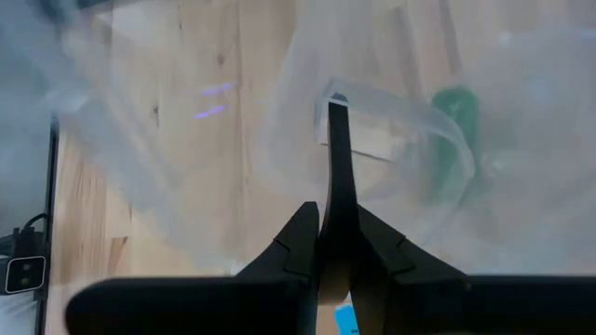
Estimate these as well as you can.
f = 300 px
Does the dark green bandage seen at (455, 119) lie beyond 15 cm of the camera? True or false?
true

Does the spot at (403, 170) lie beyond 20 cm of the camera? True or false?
true

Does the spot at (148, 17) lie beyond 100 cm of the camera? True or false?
false

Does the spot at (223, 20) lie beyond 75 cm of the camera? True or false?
false

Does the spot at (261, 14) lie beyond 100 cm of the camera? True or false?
false

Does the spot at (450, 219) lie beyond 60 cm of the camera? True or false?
false

